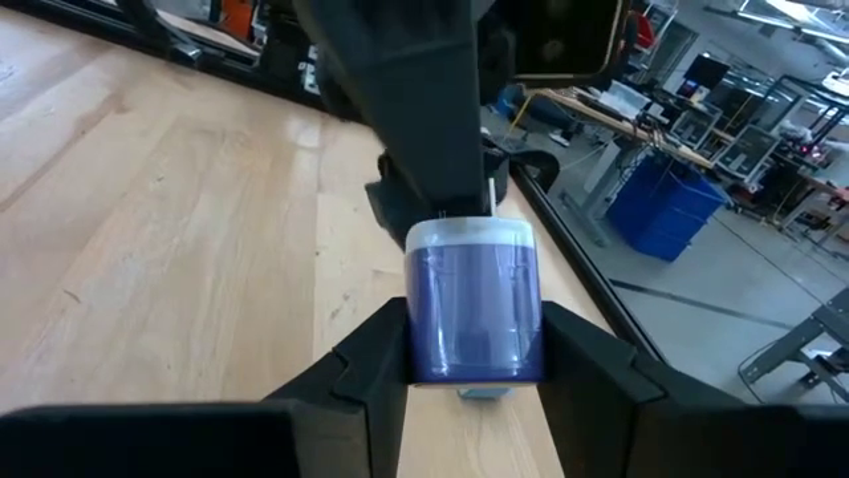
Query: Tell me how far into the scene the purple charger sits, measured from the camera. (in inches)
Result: Roughly 3.3 inches
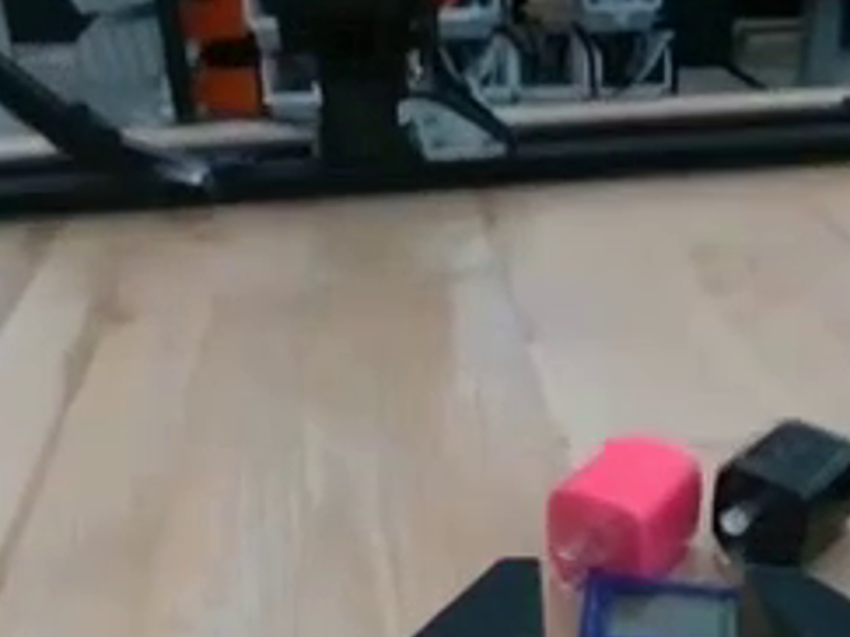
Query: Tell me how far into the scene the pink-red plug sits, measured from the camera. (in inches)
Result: Roughly 13.0 inches
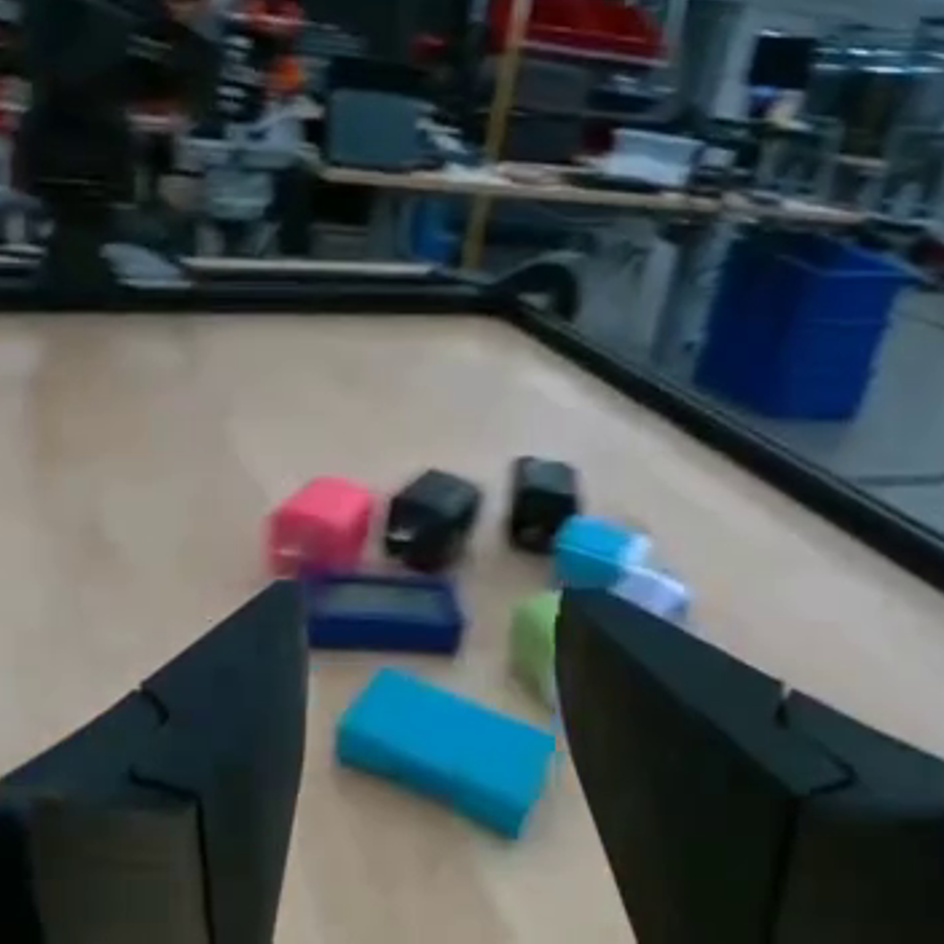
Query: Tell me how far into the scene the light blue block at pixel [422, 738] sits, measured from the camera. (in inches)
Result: Roughly 10.5 inches
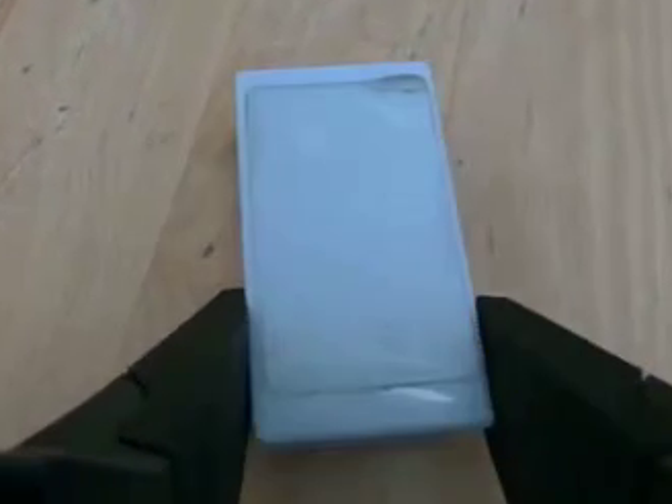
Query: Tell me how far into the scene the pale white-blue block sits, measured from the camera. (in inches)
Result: Roughly 3.7 inches
